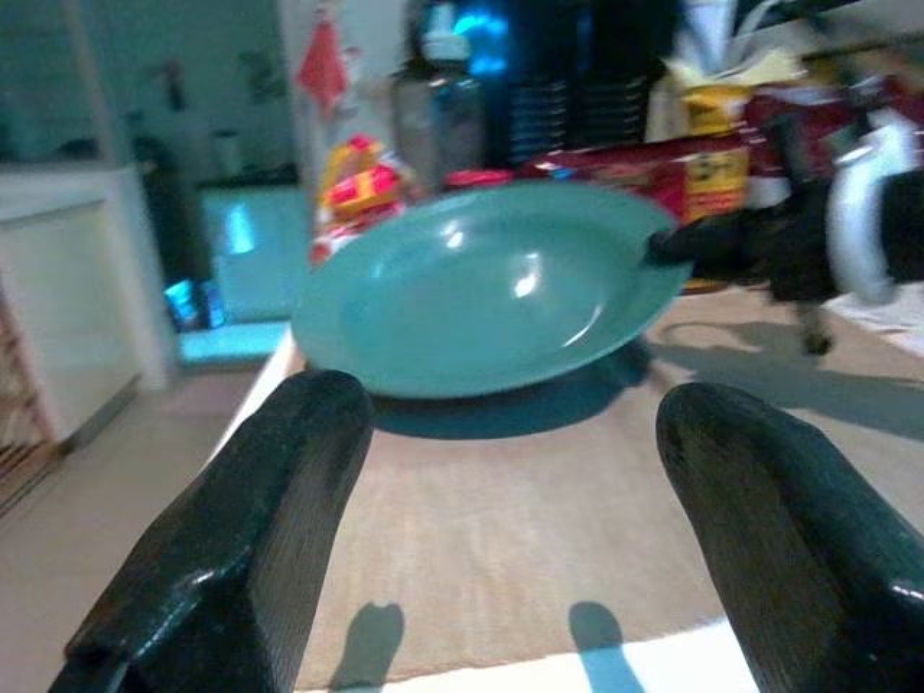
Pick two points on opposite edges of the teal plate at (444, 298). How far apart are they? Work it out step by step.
True span ≈ 20.1 cm
Endpoints: (293, 329), (644, 259)
Span in the image = √((644 - 293)² + (329 - 259)²) = 358 px
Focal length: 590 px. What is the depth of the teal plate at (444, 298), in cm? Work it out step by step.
Depth = focal length × true span / span in the image = 590 × 20.1 / 358 = 33.1 cm
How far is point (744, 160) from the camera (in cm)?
46.5
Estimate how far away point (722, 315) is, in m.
0.408
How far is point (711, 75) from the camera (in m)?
0.655
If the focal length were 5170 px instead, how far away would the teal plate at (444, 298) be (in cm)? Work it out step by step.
Depth = focal length × true span / span in the image = 5170 × 20.1 / 358 = 290.3 cm
